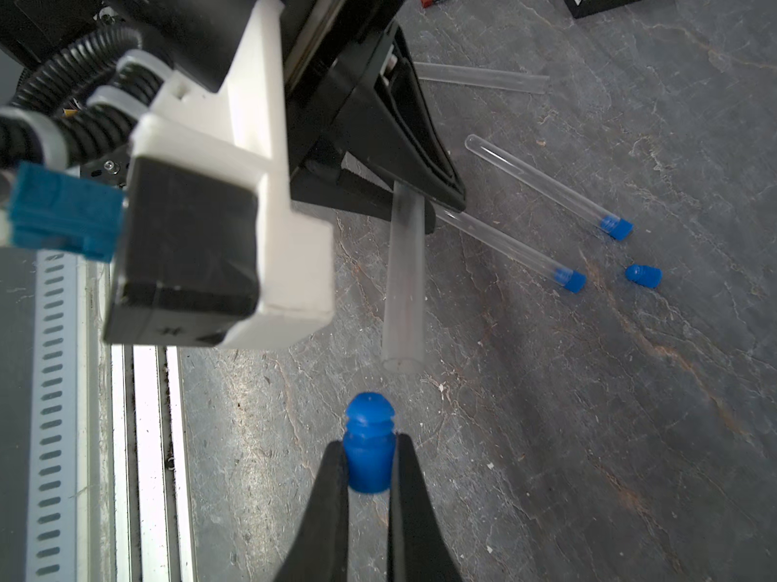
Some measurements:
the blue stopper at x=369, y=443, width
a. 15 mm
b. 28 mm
a
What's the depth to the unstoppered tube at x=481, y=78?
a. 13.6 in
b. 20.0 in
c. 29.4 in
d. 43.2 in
a
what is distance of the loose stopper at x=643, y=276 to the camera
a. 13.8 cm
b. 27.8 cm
b
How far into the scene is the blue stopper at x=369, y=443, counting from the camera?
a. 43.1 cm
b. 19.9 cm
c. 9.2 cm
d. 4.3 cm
c
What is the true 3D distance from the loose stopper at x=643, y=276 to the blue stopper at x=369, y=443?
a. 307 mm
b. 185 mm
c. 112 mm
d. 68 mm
a
